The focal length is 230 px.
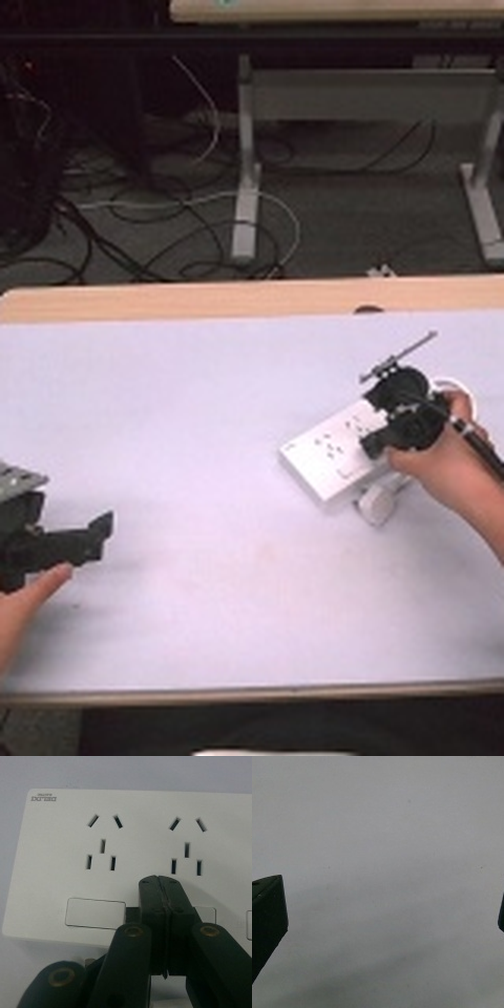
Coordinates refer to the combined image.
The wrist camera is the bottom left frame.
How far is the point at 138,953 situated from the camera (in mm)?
63

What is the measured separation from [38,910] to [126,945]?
0.233 feet

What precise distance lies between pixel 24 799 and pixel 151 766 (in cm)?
9.2

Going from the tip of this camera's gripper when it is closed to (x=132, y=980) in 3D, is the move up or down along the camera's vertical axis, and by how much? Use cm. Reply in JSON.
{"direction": "down", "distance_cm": 1.7}

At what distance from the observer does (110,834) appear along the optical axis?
0.124m

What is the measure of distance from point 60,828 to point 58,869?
0.077ft

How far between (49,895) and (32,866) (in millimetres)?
19

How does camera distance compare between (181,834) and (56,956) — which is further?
(56,956)

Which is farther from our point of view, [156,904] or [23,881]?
[23,881]

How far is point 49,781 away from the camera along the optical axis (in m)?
0.164

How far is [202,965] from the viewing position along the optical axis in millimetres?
62

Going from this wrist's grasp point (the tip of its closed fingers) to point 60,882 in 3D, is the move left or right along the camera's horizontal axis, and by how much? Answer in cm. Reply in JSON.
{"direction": "left", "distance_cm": 4.9}

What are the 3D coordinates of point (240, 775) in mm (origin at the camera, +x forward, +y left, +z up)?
(148, -76, 72)

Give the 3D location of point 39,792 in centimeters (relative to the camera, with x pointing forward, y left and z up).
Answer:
(13.5, 5.0, 5.2)

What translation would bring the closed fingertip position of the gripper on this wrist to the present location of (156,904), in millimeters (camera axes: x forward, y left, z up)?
(-32, 3, -2)

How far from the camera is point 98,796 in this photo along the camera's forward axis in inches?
5.11

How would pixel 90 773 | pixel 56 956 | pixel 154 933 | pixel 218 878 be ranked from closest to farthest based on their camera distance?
1. pixel 154 933
2. pixel 218 878
3. pixel 56 956
4. pixel 90 773

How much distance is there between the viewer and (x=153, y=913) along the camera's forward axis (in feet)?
0.249

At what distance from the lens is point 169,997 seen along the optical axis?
4.96 inches

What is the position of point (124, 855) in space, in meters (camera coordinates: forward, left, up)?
(0.120, 0.001, 0.014)

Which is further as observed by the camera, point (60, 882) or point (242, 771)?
point (242, 771)

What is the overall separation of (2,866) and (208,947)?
0.467 feet

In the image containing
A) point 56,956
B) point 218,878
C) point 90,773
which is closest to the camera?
point 218,878

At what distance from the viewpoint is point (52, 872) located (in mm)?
124

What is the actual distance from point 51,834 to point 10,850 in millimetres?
46

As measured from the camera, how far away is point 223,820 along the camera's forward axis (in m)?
0.117

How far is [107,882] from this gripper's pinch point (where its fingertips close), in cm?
2.5
